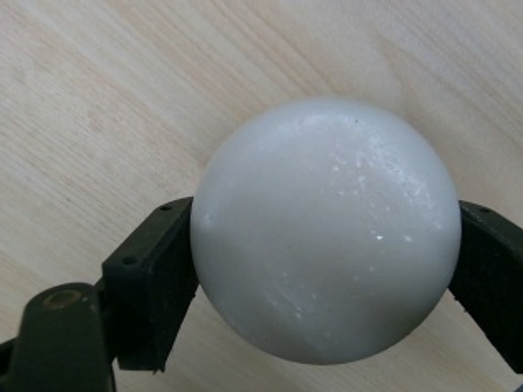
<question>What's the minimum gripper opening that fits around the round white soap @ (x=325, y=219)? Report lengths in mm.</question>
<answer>It measures about 58mm.</answer>
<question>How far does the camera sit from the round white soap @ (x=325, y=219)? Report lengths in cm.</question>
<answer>That's 7cm.</answer>
